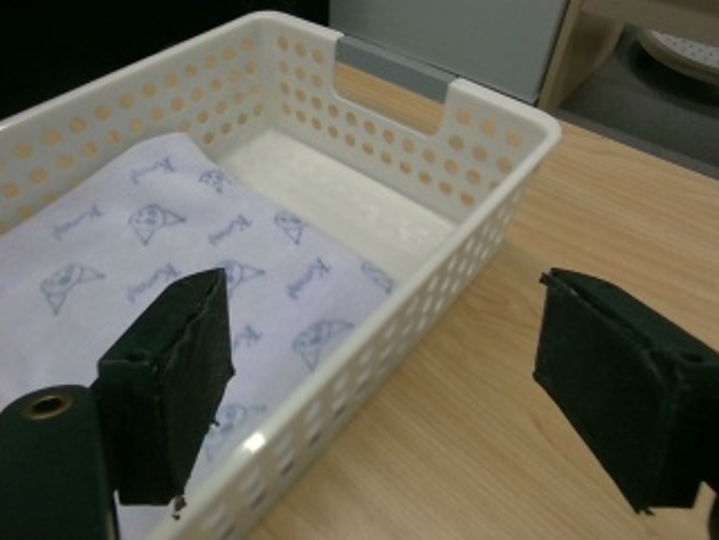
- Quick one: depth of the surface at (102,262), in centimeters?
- 23.8 centimeters
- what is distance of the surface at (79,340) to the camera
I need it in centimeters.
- 21.3 centimeters
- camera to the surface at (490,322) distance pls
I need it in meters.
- 0.257 meters
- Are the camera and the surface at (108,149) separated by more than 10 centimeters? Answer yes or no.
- yes
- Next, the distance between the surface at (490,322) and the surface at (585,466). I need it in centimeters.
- 7.8 centimeters
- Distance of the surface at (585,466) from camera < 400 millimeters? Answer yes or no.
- yes
